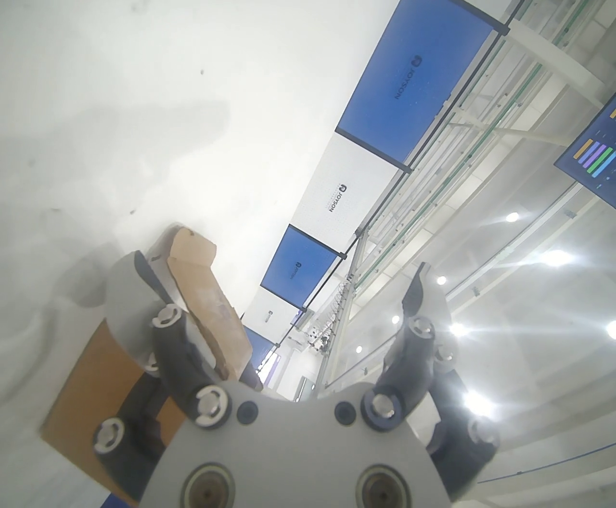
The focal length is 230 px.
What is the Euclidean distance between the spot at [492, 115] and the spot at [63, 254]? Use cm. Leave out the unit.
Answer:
592.3
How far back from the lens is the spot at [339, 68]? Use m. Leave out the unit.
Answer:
0.240
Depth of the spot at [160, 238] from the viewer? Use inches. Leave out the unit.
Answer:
5.1
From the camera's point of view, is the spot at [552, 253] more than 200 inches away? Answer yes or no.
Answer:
no
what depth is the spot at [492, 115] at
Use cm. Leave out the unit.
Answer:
399.2
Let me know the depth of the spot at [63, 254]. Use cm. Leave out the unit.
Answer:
7.9
